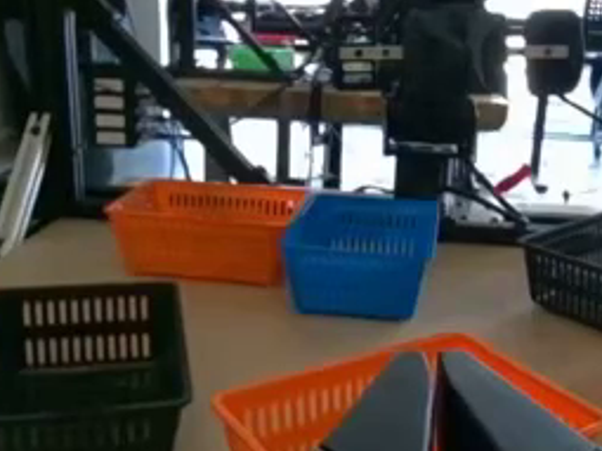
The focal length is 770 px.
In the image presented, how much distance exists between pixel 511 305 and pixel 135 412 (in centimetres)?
35.3

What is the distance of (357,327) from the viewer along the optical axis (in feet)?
1.90

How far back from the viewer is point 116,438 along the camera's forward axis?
37.5 cm

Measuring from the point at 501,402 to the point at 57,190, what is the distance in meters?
0.72

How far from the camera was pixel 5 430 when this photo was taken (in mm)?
364

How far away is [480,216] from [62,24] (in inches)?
17.37

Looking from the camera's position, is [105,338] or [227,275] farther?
[227,275]

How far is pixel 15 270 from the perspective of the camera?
0.65 meters

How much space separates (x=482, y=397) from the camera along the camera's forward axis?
85 mm

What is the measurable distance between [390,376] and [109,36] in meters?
0.69

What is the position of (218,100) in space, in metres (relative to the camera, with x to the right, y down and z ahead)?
(-0.159, -0.248, 1.570)

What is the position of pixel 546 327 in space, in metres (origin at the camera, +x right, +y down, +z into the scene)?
(0.192, 0.079, 0.579)

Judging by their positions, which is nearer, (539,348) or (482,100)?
(539,348)

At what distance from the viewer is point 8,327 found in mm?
498

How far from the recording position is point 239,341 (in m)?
0.54

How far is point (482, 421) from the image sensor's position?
0.08 meters

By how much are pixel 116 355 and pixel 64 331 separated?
0.04 meters

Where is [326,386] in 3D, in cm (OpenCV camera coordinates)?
(1.4, 8.3, 39.5)

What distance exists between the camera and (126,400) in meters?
0.47

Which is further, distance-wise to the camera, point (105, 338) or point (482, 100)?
point (482, 100)

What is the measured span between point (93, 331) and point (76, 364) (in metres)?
0.02
